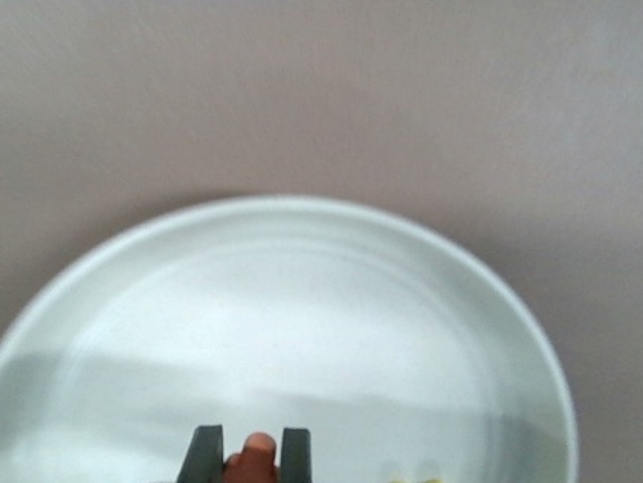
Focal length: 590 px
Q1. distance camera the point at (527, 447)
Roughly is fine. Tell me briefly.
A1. Roughly 8 in.

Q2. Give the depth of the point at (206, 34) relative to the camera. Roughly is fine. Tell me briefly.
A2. That's 7 in.

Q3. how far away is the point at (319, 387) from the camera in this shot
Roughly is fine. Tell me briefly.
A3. 8 in from the camera.

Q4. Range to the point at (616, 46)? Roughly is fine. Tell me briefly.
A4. I'd say 8 in.

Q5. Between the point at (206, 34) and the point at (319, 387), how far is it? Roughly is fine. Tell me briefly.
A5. I get 5 in.

